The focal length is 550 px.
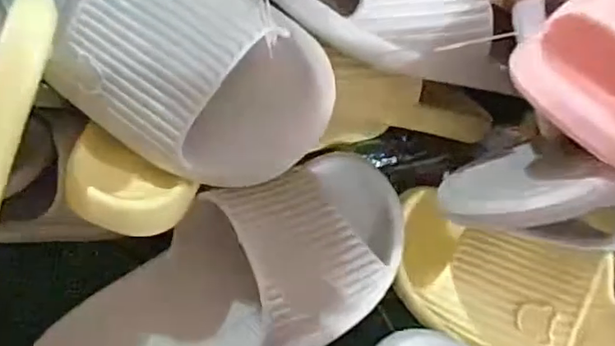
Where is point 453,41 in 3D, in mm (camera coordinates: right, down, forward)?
(83, -80, 358)

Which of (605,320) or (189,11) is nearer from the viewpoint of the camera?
(189,11)

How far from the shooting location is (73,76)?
286 mm

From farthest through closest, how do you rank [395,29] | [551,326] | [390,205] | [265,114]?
[390,205], [551,326], [395,29], [265,114]

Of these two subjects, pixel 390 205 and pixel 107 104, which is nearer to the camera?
pixel 107 104

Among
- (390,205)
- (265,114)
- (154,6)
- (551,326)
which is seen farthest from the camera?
(390,205)

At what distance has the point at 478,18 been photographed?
1.184 ft

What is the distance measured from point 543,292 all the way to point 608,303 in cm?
7.3

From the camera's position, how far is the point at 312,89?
29.9cm

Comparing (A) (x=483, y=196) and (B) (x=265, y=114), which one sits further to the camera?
(A) (x=483, y=196)

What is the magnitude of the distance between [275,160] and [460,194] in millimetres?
111

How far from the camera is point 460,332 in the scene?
0.395 meters

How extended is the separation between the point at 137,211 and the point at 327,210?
135 millimetres

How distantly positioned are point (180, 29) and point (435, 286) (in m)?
0.247

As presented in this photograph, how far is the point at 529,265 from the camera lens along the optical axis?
0.395m

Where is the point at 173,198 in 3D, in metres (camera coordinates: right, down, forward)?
(-0.081, 0.015, 0.319)

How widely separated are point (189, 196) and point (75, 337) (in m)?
0.117

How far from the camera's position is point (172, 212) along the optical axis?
12.64 inches

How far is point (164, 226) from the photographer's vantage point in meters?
0.323

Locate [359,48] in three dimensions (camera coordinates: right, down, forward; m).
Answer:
(0.027, -0.072, 0.330)

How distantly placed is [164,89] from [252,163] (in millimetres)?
63

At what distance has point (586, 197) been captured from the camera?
314mm

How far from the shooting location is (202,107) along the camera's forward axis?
0.294 meters
